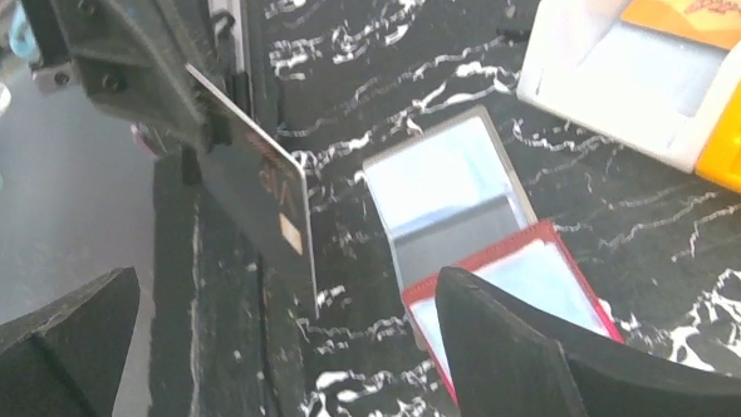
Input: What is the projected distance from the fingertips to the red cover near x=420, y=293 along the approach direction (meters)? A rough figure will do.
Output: 0.10m
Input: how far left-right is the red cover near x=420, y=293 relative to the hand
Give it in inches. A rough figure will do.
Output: Right 3in
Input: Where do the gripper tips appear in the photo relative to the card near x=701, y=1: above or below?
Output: Below
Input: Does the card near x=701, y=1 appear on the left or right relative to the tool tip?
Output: Right
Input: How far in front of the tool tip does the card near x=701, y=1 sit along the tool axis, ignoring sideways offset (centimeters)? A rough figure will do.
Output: 26cm
